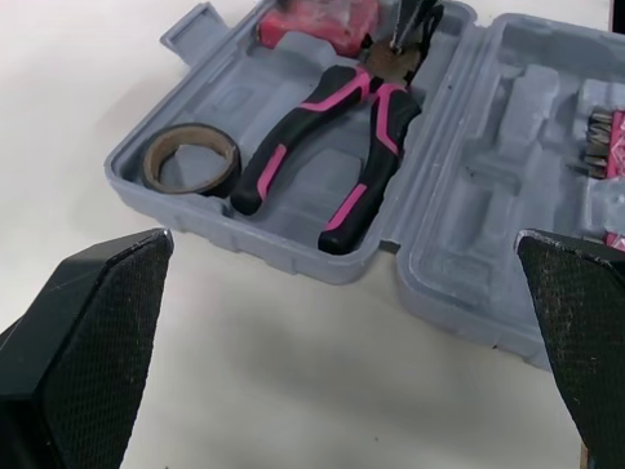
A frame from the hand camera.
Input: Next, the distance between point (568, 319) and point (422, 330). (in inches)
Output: 4.2 inches.
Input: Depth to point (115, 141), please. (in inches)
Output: 9.8 inches.
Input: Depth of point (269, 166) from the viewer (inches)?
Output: 8.7 inches.
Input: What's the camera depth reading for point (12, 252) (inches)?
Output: 8.2 inches.
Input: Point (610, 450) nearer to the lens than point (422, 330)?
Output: Yes.
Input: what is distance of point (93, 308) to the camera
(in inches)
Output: 2.6 inches.
